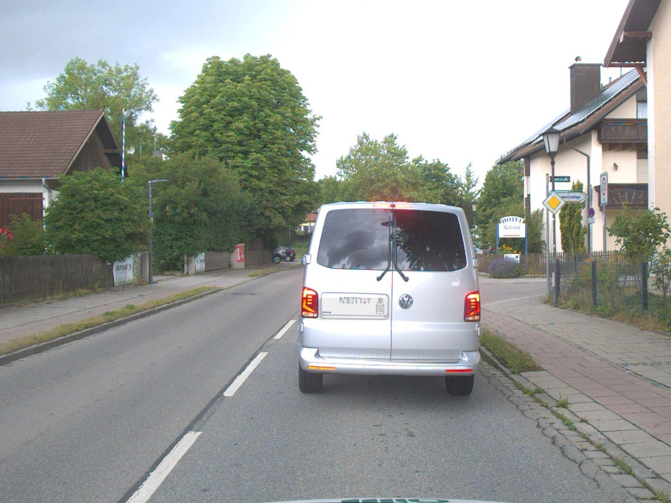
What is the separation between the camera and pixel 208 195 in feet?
115

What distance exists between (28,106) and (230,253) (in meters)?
17.0

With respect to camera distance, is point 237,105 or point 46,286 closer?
point 46,286

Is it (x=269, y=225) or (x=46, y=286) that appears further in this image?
(x=269, y=225)

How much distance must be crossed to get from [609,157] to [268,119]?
73.1 ft

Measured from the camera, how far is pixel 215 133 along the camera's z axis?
148 feet

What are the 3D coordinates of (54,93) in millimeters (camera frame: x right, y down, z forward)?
(-18221, -9782, 44504)

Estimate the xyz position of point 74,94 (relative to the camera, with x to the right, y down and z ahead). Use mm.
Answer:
(-16475, -9448, 43340)

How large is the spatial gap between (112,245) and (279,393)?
53.5 ft

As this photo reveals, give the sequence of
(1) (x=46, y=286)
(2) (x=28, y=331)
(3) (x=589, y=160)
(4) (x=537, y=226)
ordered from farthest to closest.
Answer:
1. (4) (x=537, y=226)
2. (3) (x=589, y=160)
3. (1) (x=46, y=286)
4. (2) (x=28, y=331)

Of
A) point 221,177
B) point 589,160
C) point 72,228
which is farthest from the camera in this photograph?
point 221,177

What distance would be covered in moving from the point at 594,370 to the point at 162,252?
90.7 feet

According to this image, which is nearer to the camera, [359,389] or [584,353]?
[359,389]

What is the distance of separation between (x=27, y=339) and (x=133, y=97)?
116 feet

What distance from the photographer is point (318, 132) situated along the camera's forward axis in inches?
1981

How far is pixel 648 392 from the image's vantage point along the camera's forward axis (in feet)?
22.8

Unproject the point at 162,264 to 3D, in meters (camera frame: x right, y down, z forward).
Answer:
(-8.52, 0.60, 33.71)

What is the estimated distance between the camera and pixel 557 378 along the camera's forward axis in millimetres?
7911

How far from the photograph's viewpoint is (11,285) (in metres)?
15.6

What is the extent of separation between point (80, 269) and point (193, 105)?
29014mm

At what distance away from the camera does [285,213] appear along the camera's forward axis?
46.6 metres

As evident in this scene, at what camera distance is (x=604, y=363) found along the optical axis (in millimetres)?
8672

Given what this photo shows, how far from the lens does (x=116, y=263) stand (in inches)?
884
